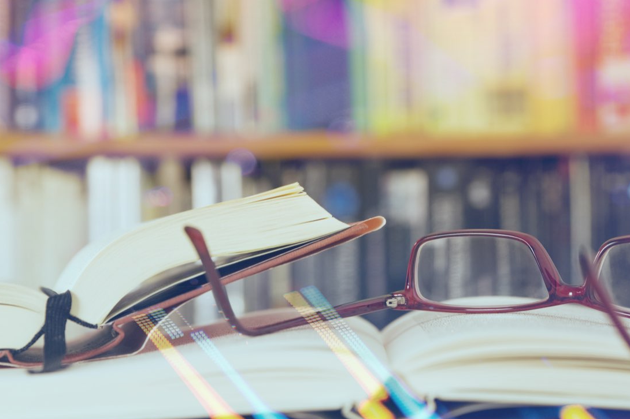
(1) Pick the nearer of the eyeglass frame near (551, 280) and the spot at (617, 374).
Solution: The spot at (617, 374)
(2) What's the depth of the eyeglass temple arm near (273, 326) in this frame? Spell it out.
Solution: Two hundred sixty-three millimetres
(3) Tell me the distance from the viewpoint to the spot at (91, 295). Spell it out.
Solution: Two hundred fifty-seven millimetres
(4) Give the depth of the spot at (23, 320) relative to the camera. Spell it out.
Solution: Two hundred fifty-six millimetres
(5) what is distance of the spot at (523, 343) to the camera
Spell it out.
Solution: Two hundred thirty-seven millimetres
